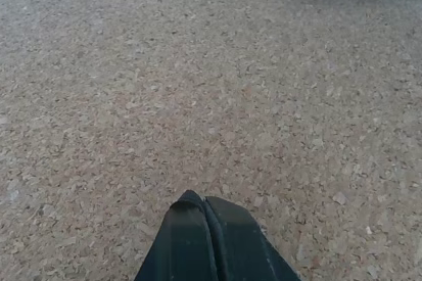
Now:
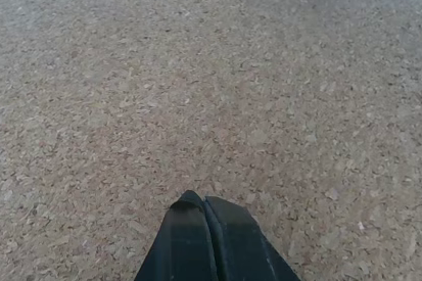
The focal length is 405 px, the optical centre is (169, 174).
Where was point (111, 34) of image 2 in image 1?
[118, 35]
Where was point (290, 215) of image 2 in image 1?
[298, 218]
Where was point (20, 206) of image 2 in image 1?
[27, 206]
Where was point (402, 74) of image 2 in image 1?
[407, 79]
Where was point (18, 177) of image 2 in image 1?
[25, 177]
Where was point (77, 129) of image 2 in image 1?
[83, 129]
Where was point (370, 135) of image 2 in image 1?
[377, 140]
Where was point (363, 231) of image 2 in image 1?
[371, 236]
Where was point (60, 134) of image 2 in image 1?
[67, 134]
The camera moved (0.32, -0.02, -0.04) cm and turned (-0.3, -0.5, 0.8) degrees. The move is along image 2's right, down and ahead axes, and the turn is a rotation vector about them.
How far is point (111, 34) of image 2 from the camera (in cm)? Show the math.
In image 1: (118, 35)
Lens distortion: small
Without the rotation = (118, 35) rotated by (0.3, 0.5, -0.8) degrees = (120, 33)
Disparity in x = 120 − 111 = 9 px, too small to triangulate
Estimated depth ≈ 17.0 cm
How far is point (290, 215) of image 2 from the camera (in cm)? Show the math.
In image 1: (298, 218)
Lens distortion: small
Without the rotation = (298, 218) rotated by (0.3, 0.5, -0.8) degrees = (302, 214)
Disparity in x = 302 − 290 = 12 px
Pixels from centre = 302 − 169 = 133 px
Depth = (focal length × move right − pixels from centre × move ahead) ÷ disparity = (405 × 0.32 − 133 × (-0.04)) ÷ 12 = (129.6 − (-5.32)) ÷ 12 = 134.92 ÷ 12 = 11.2 cm
